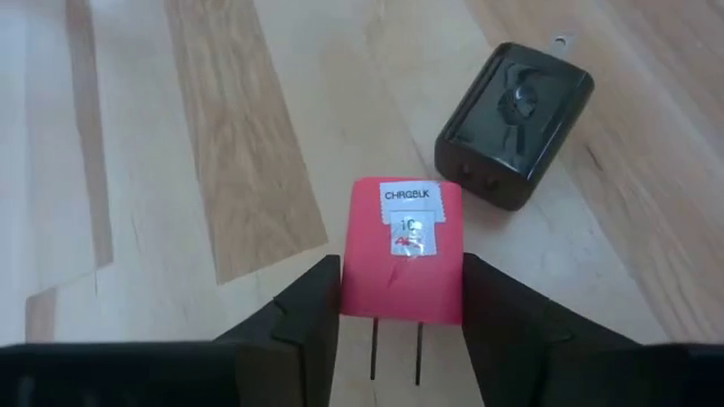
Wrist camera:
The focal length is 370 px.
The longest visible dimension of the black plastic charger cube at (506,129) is 0.05 m.
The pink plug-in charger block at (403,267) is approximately 0.03 m in width.
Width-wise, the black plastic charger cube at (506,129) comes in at 0.03 m.
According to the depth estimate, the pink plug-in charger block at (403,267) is 0.09 m from the camera.
